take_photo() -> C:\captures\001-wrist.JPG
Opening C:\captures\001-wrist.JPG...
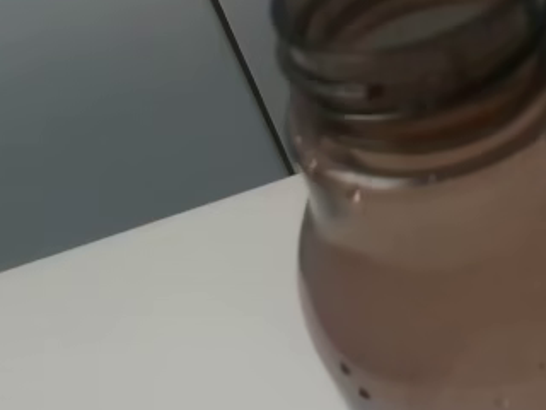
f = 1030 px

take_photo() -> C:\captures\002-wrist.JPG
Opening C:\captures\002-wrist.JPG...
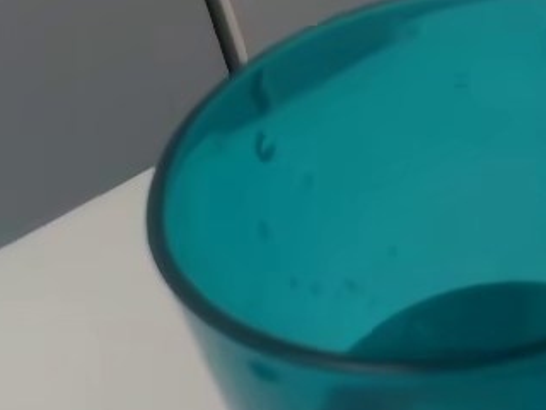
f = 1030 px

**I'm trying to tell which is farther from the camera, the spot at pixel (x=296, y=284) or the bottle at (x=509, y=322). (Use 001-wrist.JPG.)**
The spot at pixel (x=296, y=284).

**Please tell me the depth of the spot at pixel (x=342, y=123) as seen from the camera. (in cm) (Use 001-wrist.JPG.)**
13.2 cm.

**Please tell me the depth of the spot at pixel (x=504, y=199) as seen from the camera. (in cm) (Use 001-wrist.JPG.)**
13.5 cm.

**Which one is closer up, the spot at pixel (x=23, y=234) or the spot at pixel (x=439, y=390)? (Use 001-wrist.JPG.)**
The spot at pixel (x=439, y=390).

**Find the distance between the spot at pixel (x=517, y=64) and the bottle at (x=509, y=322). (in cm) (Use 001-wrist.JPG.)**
3.8 cm.

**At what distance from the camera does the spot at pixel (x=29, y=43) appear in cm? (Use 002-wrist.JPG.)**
40.5 cm.

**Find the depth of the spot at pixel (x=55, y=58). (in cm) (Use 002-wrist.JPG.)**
41.3 cm.

